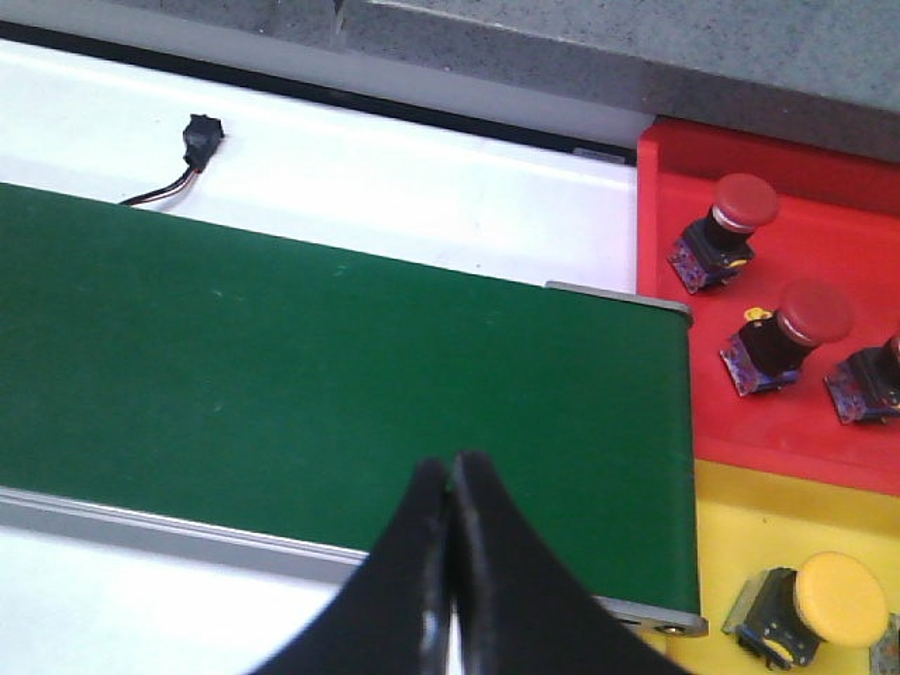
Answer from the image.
In a right-to-left scan of the image, is the yellow button located at (838, 598) met before or after the midpoint?
Answer:
before
To get the red button located at (746, 197) out of the picture by the shortest sideways route, do I slide it right or left?
Answer:
right
If I push the red button located at (746, 197) from its right side, will it move toward the centre or away from the centre of the photo?
Answer:
toward the centre
To fix the centring error on the yellow button located at (838, 598), should the camera be rotated left or right?
Answer:
right
